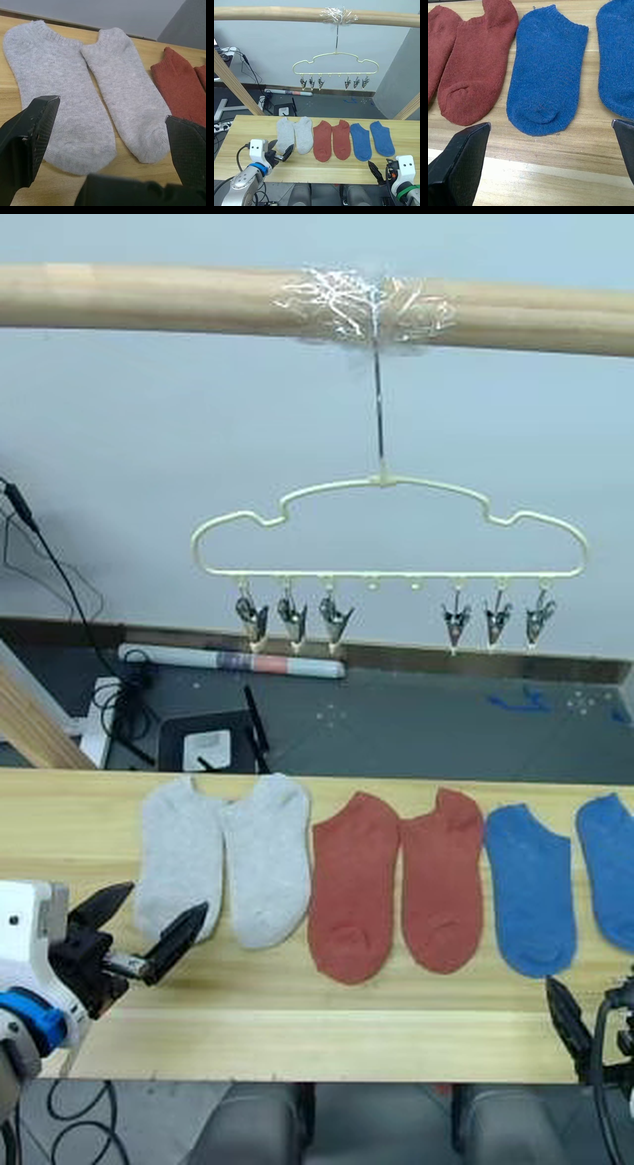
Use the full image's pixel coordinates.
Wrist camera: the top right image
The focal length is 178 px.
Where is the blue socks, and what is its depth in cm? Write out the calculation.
Pixel: (546, 77)
Edge pixels: (513, 66), (580, 75)
Span in the image = √((580 − 513)² + (75 − 66)²) = 68 px
Physical span ≈ 8.5 cm
Distance from the camera = focal length × physical span ÷ span in the image = 178 × 8.5 ÷ 68 = 22.2 cm
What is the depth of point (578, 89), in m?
0.196
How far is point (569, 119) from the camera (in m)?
0.186
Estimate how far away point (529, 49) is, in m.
0.230
